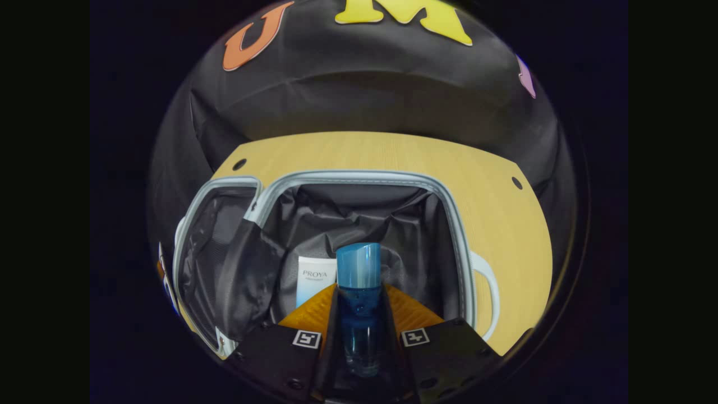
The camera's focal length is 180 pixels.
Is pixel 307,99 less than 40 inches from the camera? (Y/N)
Y
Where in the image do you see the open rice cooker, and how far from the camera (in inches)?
no open rice cooker in this image
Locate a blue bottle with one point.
359,281
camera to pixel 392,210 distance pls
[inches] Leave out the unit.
9.9
